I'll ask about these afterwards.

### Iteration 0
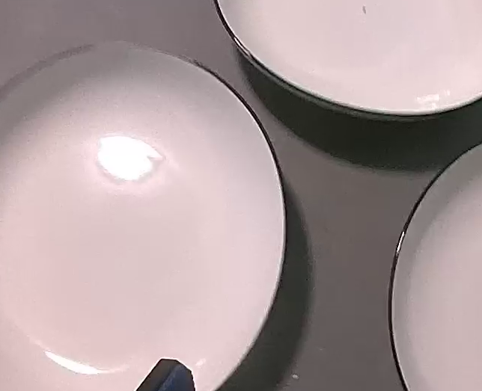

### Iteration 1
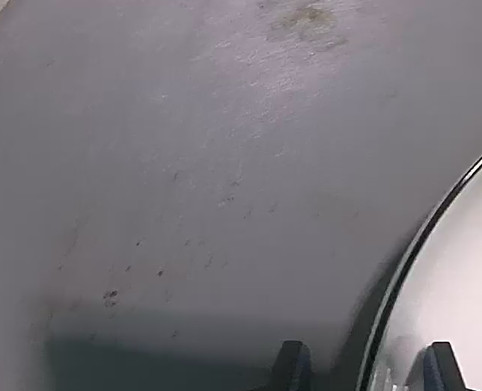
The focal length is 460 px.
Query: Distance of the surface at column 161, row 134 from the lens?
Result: ~120 mm.
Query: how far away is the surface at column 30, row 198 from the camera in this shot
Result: ~122 mm.
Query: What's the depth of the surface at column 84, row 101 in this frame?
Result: ~121 mm.
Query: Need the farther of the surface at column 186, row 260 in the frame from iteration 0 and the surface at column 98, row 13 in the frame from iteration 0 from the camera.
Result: The surface at column 98, row 13 in the frame from iteration 0.
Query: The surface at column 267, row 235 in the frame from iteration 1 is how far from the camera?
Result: ~118 mm.
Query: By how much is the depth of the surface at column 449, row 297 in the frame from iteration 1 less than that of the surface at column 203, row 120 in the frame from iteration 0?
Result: 98 mm.
